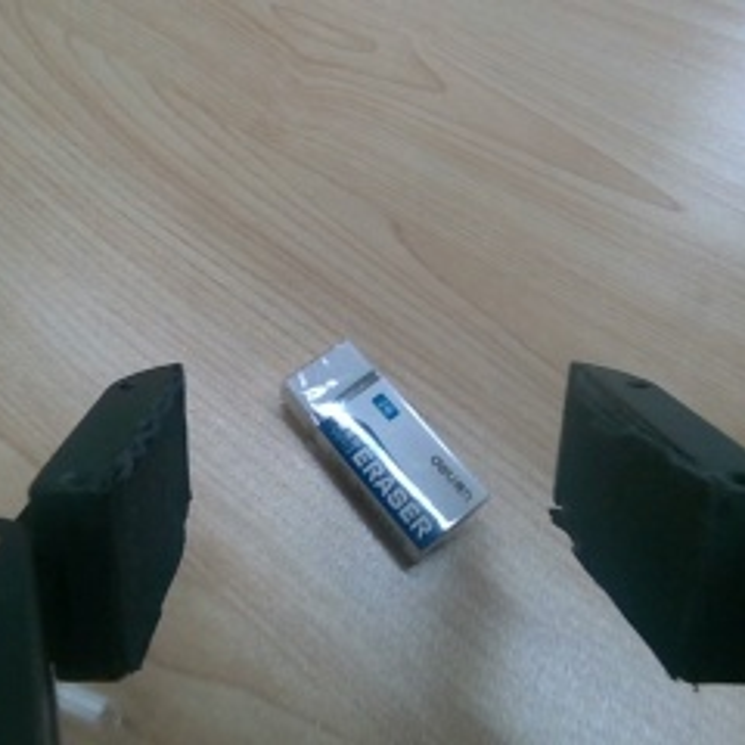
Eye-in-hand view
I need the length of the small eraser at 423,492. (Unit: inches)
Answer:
1.7 inches
